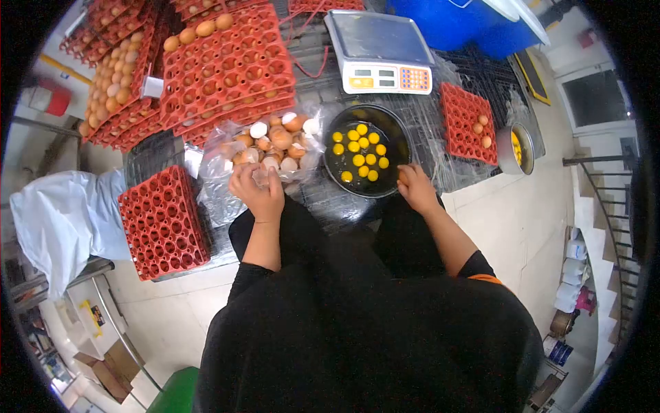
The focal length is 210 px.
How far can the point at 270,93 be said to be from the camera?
376 mm

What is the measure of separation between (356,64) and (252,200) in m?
0.497

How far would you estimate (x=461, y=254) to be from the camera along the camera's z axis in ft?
1.180

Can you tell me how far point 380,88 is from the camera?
1.855ft

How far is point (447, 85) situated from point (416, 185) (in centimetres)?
52.5

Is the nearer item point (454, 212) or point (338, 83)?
point (338, 83)

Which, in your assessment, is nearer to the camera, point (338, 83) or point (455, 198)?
point (338, 83)

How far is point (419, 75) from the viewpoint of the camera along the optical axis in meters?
0.561

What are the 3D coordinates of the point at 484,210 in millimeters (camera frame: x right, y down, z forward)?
(820, 2, 848)

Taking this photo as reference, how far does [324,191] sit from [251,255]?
32.6 centimetres

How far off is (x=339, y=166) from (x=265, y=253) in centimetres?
35.4

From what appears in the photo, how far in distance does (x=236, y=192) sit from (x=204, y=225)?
326mm

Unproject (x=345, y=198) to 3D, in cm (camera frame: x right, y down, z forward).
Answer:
(6.7, -3.6, 62.7)

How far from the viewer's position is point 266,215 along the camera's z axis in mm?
359

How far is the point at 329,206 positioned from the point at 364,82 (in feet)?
1.306

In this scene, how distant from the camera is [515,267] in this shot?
976mm

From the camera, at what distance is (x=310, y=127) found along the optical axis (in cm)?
47.7

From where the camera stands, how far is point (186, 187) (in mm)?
523

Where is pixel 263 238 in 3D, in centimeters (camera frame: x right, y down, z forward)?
(-10.4, 4.9, 35.7)

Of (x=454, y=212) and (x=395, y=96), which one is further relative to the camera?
(x=454, y=212)

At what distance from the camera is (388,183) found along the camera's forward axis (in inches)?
24.85
